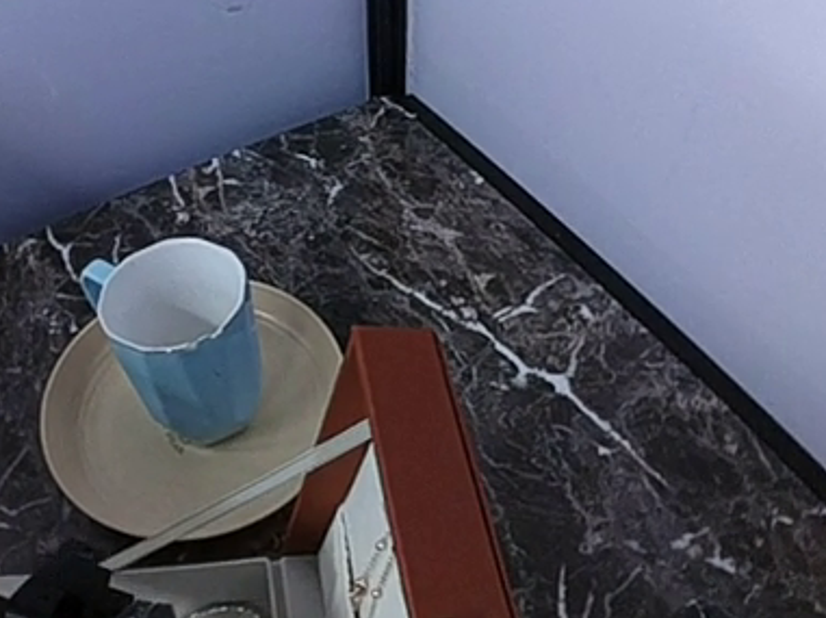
Keeping the camera still, which direction would the blue mug have to move to be centred left-to-right in the image? Answer left or right.
Options: left | right
right
To place the beige plate at pixel x=109, y=456 at the blue mug, would a person move it down or up in the picture?
Options: up | down
up
Horizontal centring check: should the beige plate at pixel x=109, y=456 move left or right, with the camera held still?
Options: right | left
right
